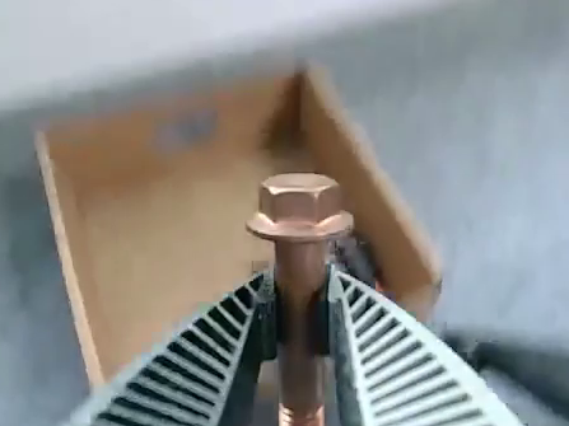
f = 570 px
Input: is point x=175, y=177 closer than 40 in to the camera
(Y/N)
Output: Y
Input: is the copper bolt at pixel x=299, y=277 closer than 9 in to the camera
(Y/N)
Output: Y
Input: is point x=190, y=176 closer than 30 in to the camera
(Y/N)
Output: Y
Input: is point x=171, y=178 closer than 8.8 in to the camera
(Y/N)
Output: N
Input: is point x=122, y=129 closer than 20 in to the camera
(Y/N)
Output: Y
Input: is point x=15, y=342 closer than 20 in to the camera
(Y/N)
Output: Y
